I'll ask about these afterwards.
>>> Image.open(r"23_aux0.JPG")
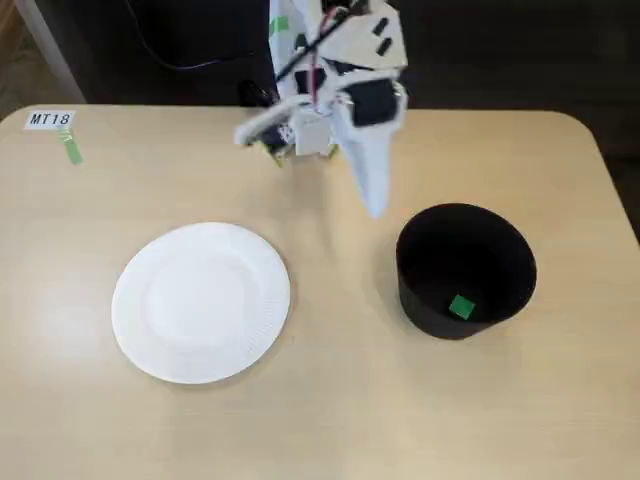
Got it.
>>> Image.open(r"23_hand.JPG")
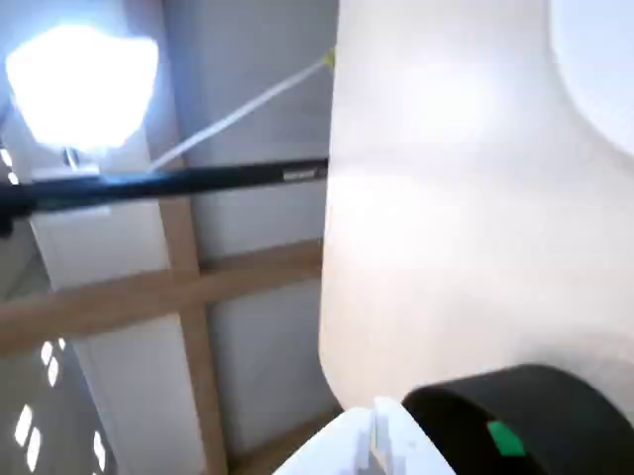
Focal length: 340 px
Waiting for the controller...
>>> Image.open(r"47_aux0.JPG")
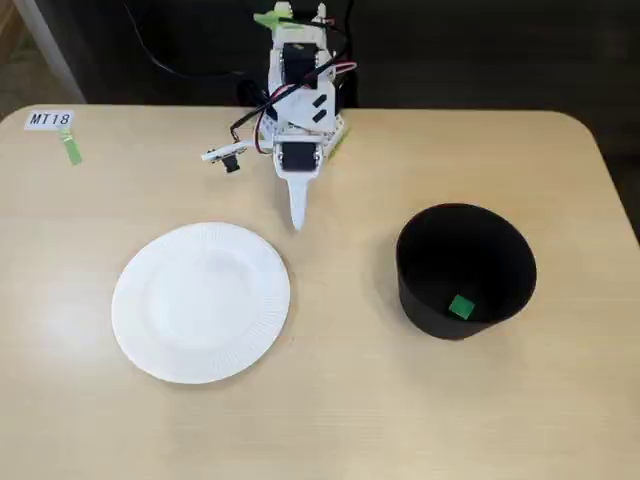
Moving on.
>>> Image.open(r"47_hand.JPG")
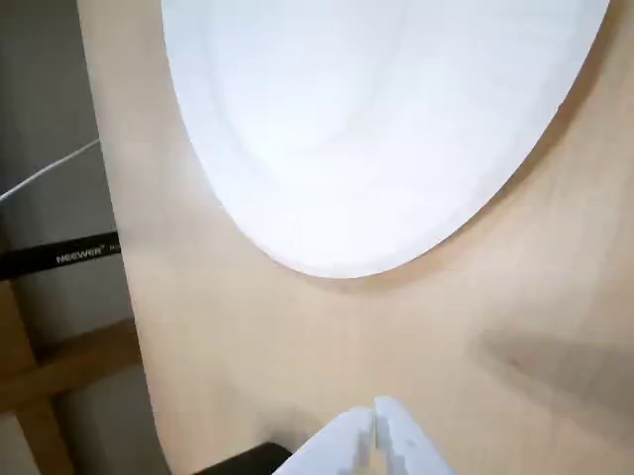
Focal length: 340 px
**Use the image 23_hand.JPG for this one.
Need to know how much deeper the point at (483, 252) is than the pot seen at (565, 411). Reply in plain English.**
The camera's distance to the point at (483, 252) is greater than its distance to the pot seen at (565, 411) by 6.4 cm.

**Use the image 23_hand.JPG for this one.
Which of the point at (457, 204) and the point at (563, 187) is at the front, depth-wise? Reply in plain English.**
Of the point at (457, 204) and the point at (563, 187), the lower depth value goes to the point at (563, 187).

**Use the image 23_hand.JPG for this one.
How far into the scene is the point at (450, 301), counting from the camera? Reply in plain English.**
The depth of the point at (450, 301) is 26.6 cm.

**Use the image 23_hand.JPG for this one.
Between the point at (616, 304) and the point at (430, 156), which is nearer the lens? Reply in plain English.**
Depth-wise, of the point at (430, 156) and the point at (616, 304), the nearer is the point at (616, 304).

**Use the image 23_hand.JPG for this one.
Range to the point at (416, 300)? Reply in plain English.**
Measured from the camera, the point at (416, 300) is 29.6 cm away.

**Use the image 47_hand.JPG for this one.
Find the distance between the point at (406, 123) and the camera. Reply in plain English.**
The range from the camera to the point at (406, 123) is 10.4 cm.

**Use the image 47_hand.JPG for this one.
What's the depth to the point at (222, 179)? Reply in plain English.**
The distance from the camera to the point at (222, 179) is 18.1 cm.

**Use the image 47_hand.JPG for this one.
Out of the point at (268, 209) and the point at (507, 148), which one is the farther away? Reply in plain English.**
Of the point at (268, 209) and the point at (507, 148), the more distant from the viewpoint is the point at (268, 209).

